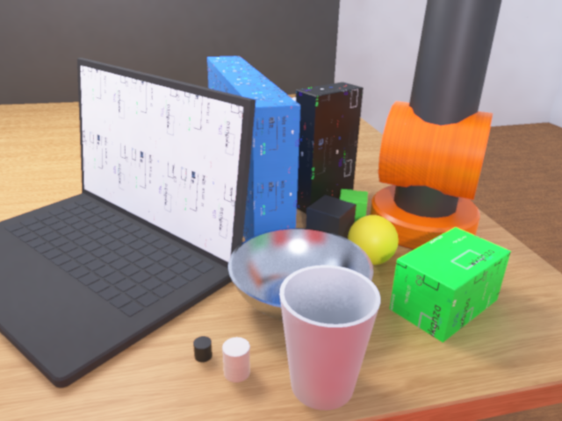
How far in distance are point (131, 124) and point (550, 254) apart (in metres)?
2.026

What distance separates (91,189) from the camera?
683mm

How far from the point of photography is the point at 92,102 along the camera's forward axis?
0.635m

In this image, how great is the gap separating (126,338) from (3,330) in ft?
0.382

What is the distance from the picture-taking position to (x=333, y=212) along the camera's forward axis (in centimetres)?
58.7

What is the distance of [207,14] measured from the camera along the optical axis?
1156mm

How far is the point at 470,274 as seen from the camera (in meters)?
0.446

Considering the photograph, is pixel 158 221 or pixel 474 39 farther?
pixel 158 221

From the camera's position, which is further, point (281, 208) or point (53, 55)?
point (53, 55)

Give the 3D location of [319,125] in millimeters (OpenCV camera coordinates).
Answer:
(49, -109, 618)

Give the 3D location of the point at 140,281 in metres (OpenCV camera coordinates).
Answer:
(-0.150, 0.076, 0.510)

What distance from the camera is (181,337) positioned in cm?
45.5

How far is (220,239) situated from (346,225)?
0.540 ft

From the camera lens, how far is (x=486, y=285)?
474 millimetres

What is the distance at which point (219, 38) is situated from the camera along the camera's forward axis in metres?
1.187

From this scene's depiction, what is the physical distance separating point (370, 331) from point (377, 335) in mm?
114

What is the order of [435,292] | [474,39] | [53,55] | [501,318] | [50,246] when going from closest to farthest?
[435,292], [501,318], [474,39], [50,246], [53,55]
